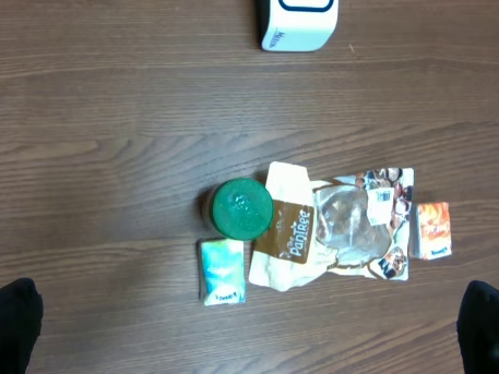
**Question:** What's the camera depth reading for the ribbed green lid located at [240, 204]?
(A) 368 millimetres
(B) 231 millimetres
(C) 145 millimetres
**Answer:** A

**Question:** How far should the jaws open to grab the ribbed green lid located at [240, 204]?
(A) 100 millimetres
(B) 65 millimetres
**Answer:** B

